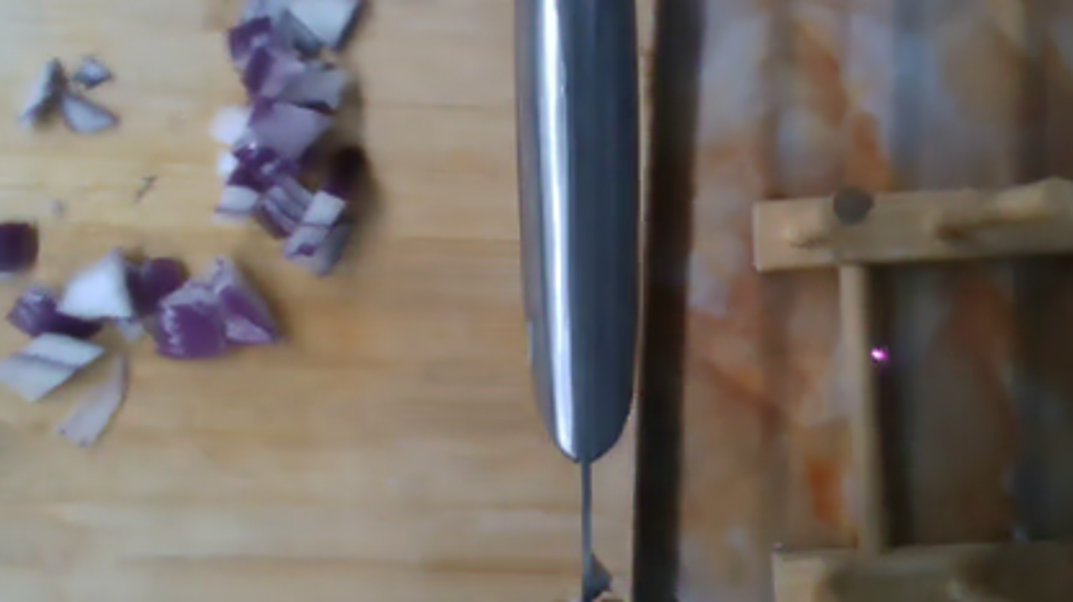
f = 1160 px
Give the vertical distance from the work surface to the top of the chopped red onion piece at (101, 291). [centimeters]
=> 2.2 cm
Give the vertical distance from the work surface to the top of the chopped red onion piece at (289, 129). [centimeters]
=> 3.1 cm
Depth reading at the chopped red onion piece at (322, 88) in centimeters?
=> 34.4 cm
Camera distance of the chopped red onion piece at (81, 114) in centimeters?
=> 34.8 cm
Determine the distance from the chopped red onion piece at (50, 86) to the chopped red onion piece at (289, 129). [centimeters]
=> 7.7 cm
